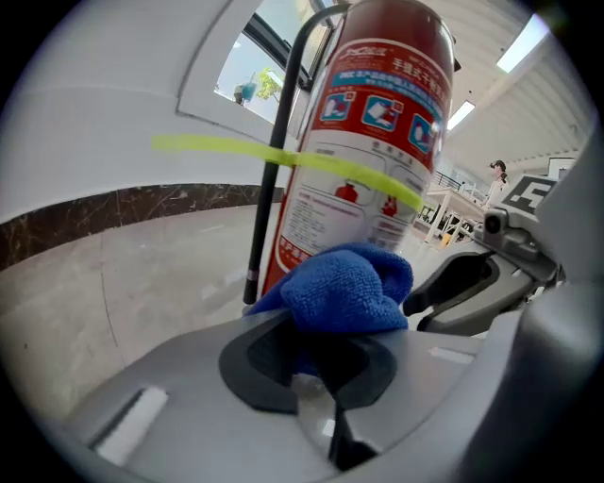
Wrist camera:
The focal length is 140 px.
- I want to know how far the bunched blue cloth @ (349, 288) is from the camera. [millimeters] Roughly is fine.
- about 75 mm
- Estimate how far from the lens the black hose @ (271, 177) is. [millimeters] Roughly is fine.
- about 122 mm
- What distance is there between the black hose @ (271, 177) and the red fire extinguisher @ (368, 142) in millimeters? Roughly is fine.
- about 84 mm
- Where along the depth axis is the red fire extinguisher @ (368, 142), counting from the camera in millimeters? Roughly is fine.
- about 69 mm
